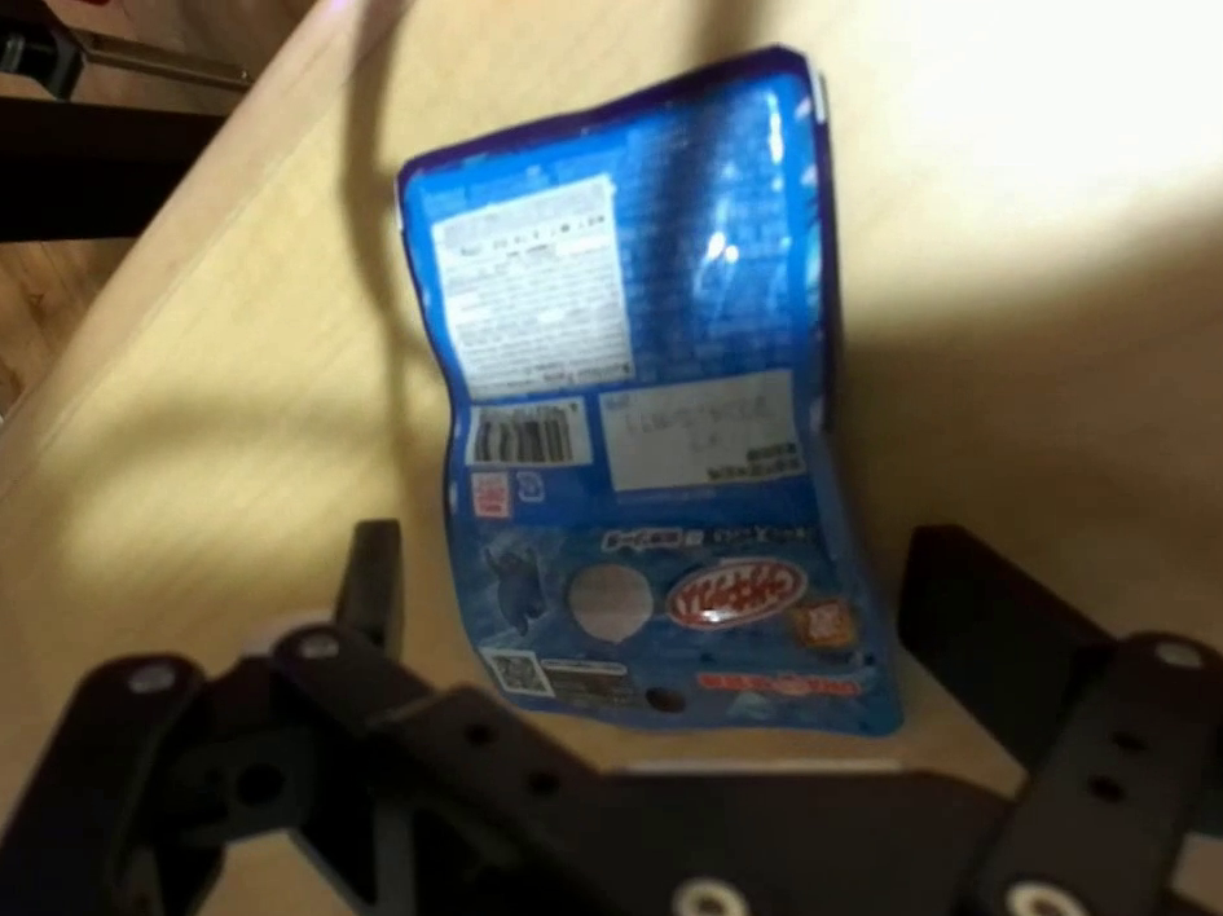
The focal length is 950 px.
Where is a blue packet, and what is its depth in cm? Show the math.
Pixel: (645, 505)
Opposite edges: (605, 107), (685, 729)
Size in pixels = √((685 - 605)² + (729 - 107)²) = 627 px
Real size ≈ 11.6 cm
Distance from the camera = focal length × real size / size in pixels = 950 × 11.6 / 627 = 17.6 cm
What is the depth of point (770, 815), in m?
0.090
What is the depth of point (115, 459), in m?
0.279
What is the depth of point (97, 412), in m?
0.278
